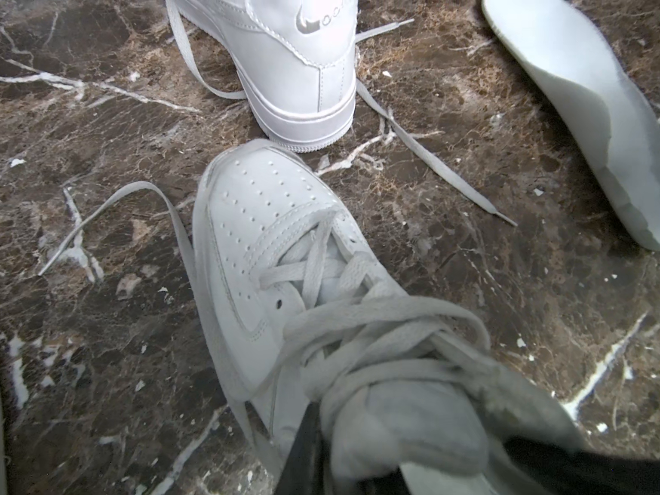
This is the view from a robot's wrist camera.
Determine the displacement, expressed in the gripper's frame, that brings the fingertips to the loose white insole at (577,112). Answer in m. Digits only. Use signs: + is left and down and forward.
-0.189, -0.076, 0.183
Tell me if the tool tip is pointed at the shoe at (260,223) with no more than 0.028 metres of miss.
Nope.
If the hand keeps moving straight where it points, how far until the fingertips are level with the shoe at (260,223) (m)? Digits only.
0.069
